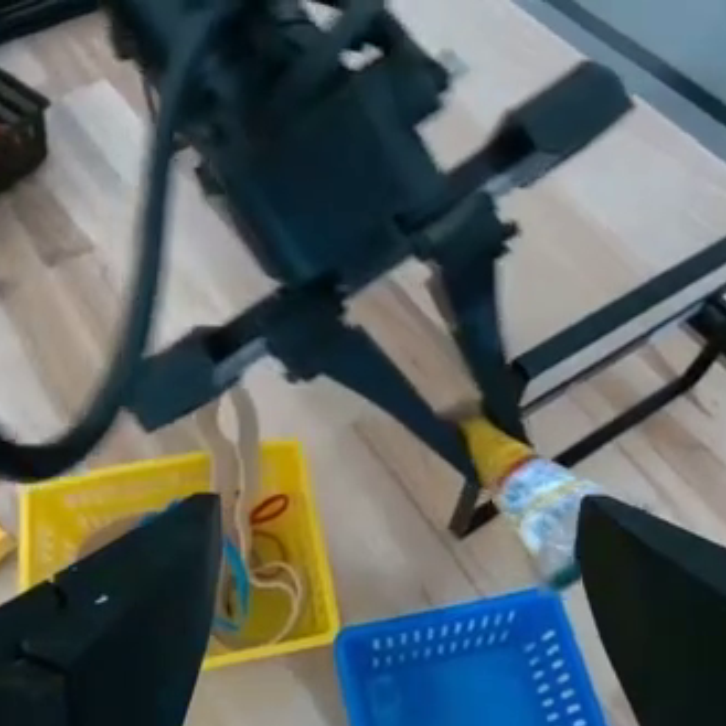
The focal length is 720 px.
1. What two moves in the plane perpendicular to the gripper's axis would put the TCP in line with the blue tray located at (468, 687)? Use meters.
Right: 0.060m, then down: 0.219m
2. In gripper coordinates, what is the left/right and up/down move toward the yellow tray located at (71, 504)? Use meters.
Left: 0.157m, then down: 0.138m
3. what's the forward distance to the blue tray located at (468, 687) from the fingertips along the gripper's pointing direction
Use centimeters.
20.4cm
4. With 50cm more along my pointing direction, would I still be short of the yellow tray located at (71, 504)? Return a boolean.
False
